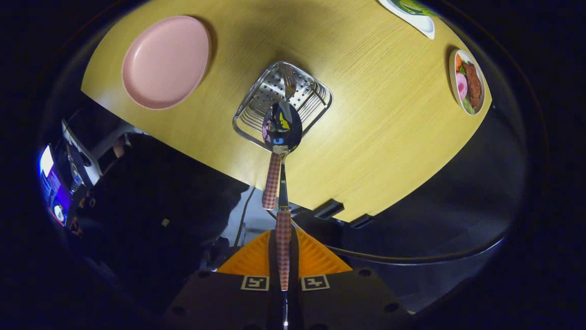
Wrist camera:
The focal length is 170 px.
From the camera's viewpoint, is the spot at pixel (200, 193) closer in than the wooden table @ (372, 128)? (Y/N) N
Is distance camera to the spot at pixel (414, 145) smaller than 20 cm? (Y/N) N
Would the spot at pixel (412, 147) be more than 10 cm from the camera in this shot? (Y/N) Y
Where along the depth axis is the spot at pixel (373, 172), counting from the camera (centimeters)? The spot at pixel (373, 172) sits about 35.0 cm away.
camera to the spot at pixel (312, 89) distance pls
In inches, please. About 8.9 in from the camera.
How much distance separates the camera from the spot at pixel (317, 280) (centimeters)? It's 6.3 cm away.
